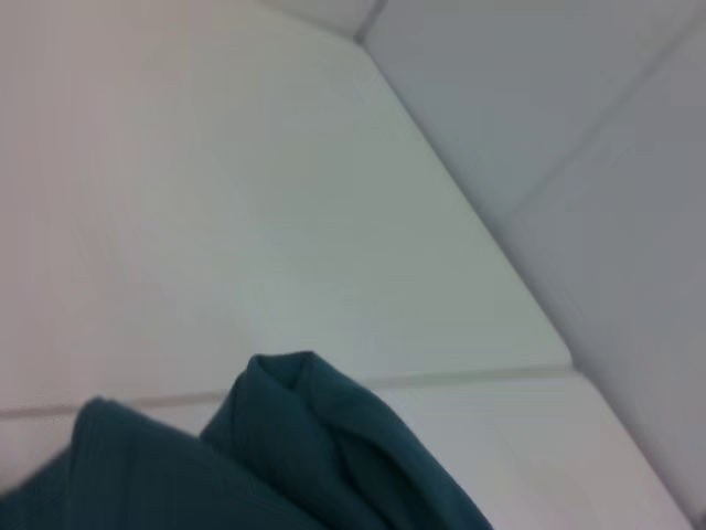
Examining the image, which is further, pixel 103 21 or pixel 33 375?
pixel 103 21

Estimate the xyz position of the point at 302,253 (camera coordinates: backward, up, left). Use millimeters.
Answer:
(-599, 15, 39)

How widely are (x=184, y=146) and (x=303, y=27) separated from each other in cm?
43.0

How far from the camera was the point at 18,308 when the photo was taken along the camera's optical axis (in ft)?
1.30

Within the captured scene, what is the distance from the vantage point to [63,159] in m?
0.50

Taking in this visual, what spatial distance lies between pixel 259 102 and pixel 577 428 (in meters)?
0.47

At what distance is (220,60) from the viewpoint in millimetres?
749

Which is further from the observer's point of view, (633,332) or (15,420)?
(633,332)

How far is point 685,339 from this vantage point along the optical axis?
702mm

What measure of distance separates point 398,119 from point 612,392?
452 millimetres

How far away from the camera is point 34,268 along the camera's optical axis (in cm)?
42.3

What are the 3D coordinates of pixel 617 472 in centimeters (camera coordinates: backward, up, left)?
(-66.2, -19.7, -26.4)

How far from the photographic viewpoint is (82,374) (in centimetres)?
39.4

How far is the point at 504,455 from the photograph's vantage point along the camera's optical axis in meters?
0.57

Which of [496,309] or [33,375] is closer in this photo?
[33,375]

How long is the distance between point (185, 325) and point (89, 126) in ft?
0.65

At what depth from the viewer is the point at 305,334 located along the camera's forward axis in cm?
52.9

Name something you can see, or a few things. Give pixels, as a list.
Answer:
- shirt [297,441]
